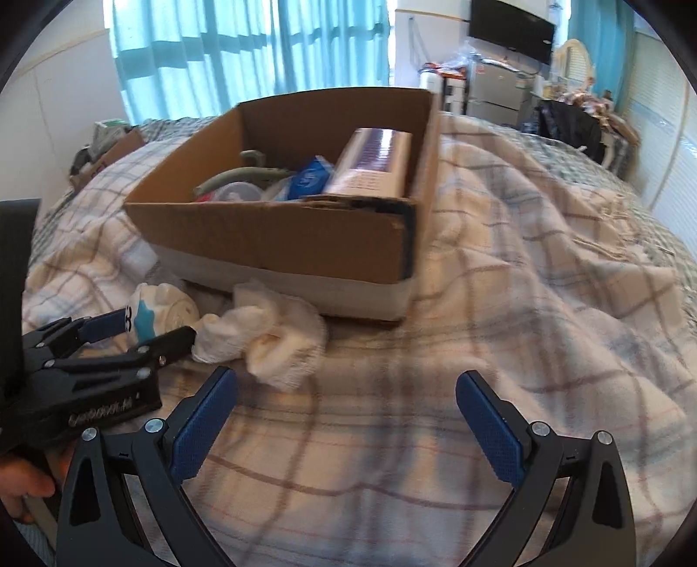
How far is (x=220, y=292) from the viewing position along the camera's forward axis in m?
0.218

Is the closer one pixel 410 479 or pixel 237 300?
pixel 410 479

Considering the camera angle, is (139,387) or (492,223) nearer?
(139,387)

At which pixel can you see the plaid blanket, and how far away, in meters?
(544, 305), 0.139 meters

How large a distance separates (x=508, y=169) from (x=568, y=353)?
0.228 meters

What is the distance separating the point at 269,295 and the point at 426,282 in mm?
114

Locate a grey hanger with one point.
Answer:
(237, 179)

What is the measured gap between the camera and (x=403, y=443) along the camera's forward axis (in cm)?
13.0

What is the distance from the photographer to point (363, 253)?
0.120 m

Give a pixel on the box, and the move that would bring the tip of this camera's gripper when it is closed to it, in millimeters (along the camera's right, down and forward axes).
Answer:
(279, 235), offset (-34, -64, -7)

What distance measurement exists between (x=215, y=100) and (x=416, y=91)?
1.508 m

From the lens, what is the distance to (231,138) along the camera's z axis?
0.247 m

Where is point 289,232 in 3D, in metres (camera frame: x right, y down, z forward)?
(-0.027, -0.028, 0.119)

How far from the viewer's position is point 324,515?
0.340 ft

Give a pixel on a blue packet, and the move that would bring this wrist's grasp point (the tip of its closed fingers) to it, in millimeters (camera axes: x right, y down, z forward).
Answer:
[312, 176], offset (-32, -136, 84)

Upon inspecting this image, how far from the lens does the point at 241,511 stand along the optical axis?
0.106 meters

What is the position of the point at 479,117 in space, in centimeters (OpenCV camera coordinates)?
(91.6, -122.1, 141.3)

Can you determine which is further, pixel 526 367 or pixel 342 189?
pixel 526 367

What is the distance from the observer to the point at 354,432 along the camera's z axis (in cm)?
14.3

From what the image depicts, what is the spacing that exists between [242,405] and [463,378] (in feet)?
0.462

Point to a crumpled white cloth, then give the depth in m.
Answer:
[265,333], 0.145 m

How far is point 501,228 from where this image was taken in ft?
0.736

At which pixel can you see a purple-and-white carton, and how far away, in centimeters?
(373, 161), 12.0 centimeters
